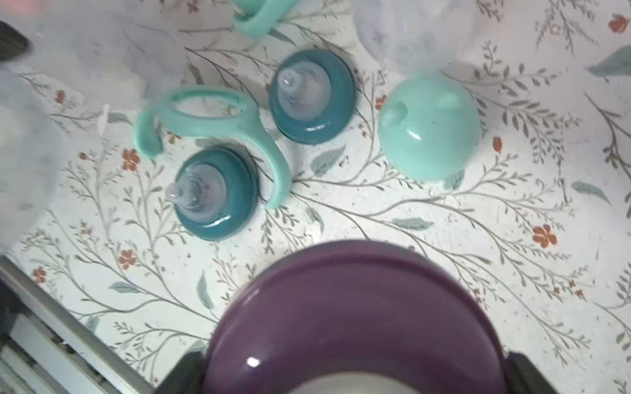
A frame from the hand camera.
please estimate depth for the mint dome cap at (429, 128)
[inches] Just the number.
8.9
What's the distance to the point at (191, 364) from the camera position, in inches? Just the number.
3.8
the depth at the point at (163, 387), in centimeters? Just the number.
9.0
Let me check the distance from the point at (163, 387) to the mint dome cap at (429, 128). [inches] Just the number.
7.2
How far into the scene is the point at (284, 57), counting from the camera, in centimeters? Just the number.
31.3
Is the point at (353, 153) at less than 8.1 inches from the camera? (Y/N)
N
